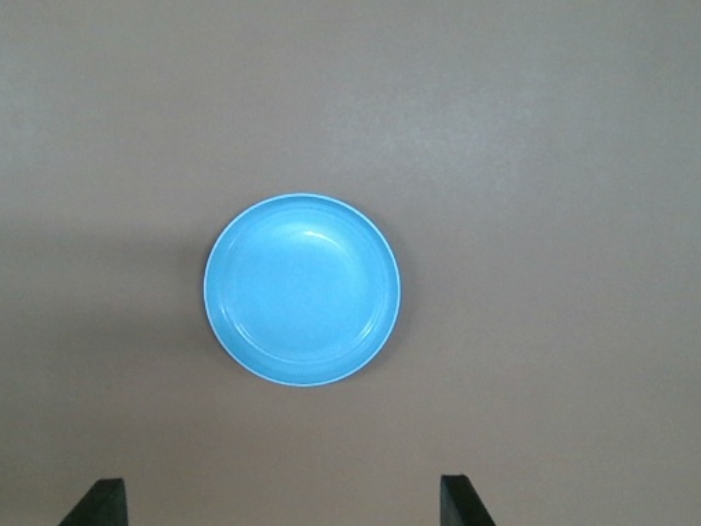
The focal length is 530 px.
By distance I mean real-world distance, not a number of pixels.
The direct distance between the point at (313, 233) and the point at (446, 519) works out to 0.42 m.
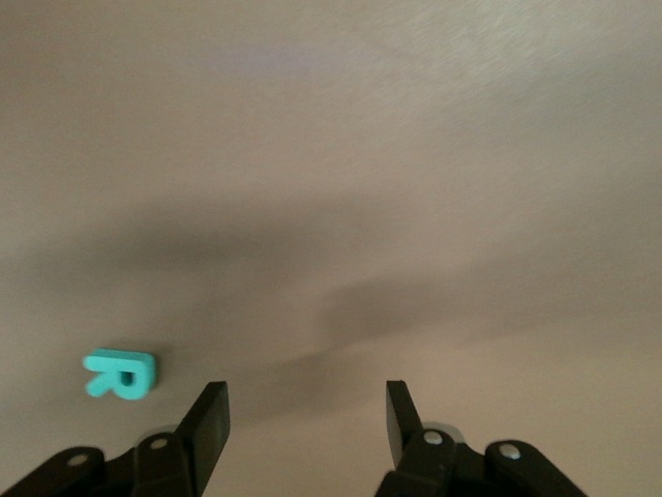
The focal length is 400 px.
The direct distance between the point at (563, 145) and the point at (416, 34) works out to 0.08 m.
